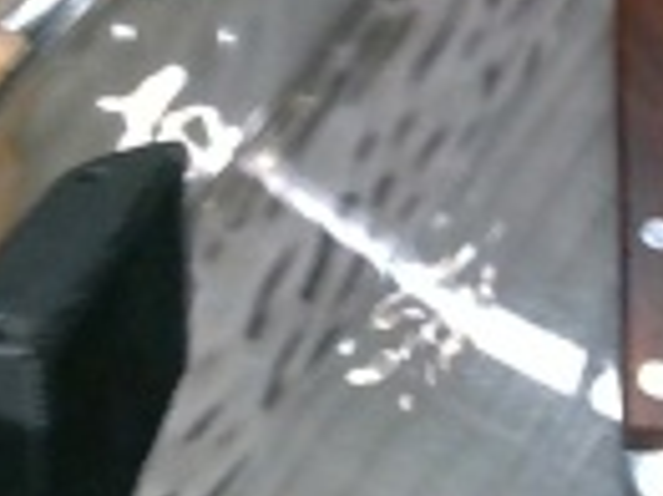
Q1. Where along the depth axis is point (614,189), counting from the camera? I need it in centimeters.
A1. 20.9 cm

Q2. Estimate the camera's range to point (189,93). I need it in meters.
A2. 0.193 m

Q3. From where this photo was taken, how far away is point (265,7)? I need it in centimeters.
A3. 20.1 cm

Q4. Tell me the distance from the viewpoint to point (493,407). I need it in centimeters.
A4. 20.0 cm

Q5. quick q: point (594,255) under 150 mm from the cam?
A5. no

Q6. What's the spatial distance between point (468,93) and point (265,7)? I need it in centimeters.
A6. 4.1 cm

